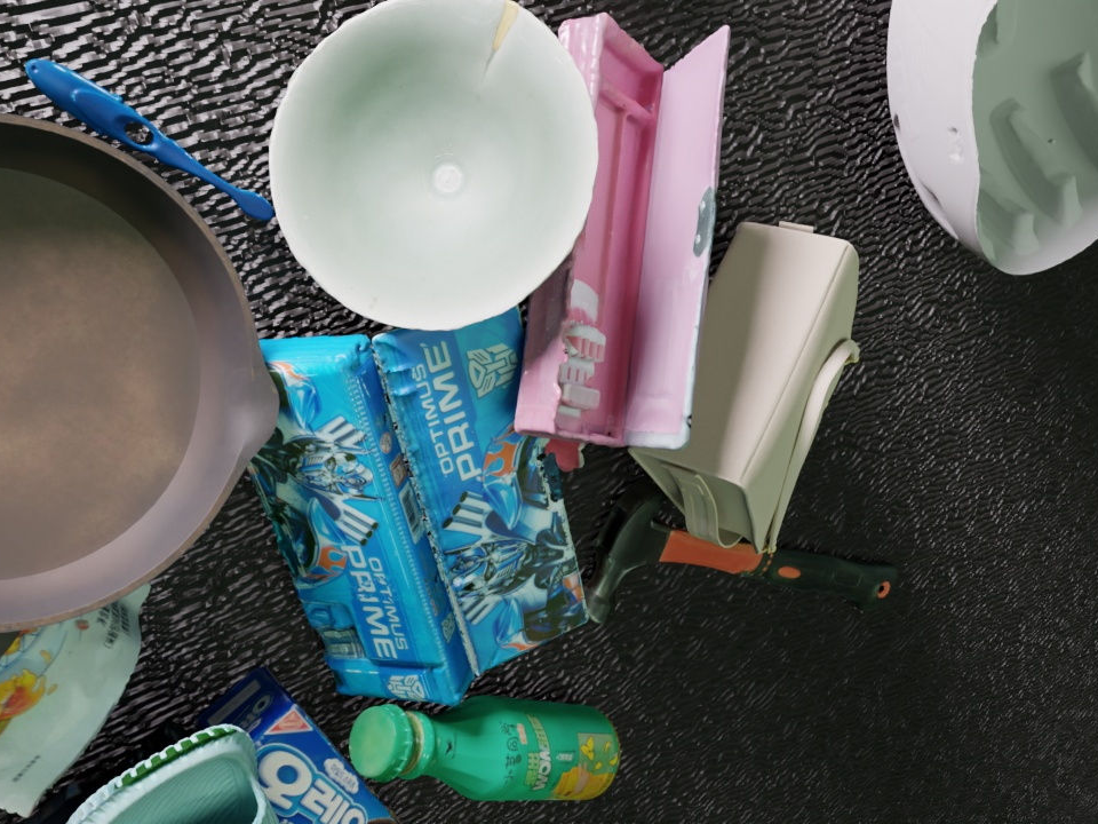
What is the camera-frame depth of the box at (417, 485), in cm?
60.2
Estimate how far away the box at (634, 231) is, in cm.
58.2
